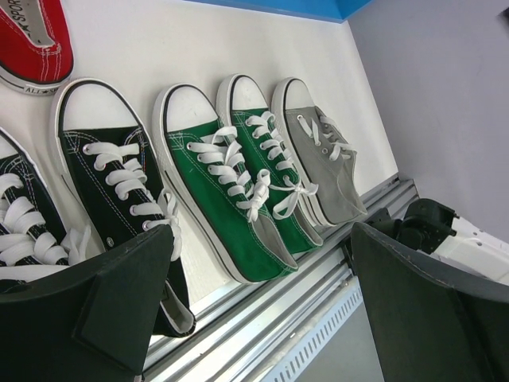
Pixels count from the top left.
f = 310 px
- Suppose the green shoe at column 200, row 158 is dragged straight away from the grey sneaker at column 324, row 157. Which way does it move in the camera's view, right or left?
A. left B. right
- A. left
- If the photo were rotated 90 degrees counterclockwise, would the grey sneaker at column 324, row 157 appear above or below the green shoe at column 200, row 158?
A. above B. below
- A. above
